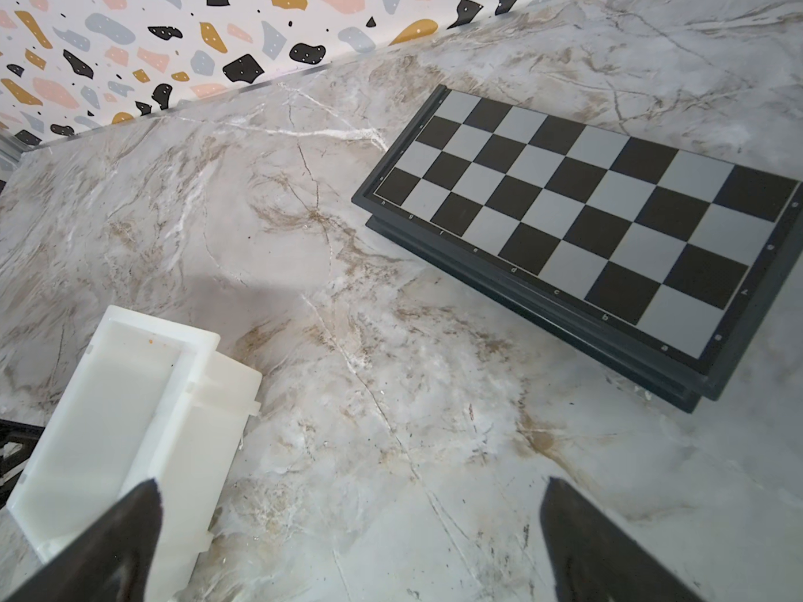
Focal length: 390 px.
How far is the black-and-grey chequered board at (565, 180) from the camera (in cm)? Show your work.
Actual size ≈ 22.3 cm
Edge pixels: (434, 112), (748, 276)
Apparent size = √((748 - 434)² + (276 - 112)²) = 354 px
Depth = focal length × actual size / apparent size = 390 × 22.3 / 354 = 24.6 cm
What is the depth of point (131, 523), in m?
0.083
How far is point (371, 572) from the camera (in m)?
0.238
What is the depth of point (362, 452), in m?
0.270
